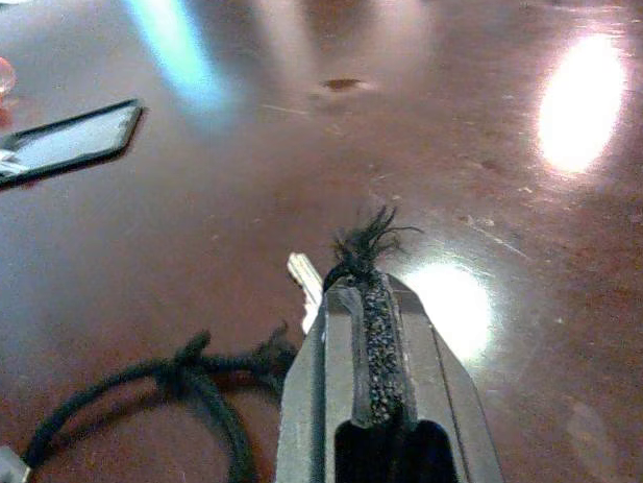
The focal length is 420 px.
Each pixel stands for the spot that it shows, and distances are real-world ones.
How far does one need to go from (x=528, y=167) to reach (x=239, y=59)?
22.3cm

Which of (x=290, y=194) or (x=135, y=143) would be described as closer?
(x=290, y=194)

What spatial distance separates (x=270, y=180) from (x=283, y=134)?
1.48 inches

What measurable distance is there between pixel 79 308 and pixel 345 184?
0.396 feet

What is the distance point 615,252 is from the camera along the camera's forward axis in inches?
5.23

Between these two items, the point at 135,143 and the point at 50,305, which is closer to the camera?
the point at 50,305

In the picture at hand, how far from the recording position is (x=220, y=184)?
8.08 inches

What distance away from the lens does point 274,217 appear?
18.0 centimetres

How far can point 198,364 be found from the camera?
0.429 feet

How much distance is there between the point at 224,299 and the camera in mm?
155

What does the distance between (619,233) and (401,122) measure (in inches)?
4.15

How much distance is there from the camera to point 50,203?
227mm

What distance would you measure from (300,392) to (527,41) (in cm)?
24.1

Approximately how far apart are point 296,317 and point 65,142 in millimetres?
220

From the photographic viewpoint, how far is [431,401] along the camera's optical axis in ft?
0.224

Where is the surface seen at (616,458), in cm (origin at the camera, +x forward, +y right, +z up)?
(9.8, 6.7, -4.9)

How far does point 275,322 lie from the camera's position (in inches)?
5.60

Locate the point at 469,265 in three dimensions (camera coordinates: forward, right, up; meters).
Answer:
(0.142, 0.050, -0.008)

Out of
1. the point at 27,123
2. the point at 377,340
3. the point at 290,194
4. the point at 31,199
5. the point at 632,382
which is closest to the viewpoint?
the point at 377,340

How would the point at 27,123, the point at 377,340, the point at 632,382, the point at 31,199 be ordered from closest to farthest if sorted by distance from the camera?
1. the point at 377,340
2. the point at 632,382
3. the point at 31,199
4. the point at 27,123

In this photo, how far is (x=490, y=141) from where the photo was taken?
182mm

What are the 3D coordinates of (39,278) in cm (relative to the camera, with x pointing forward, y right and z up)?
(18.6, -12.5, -1.6)
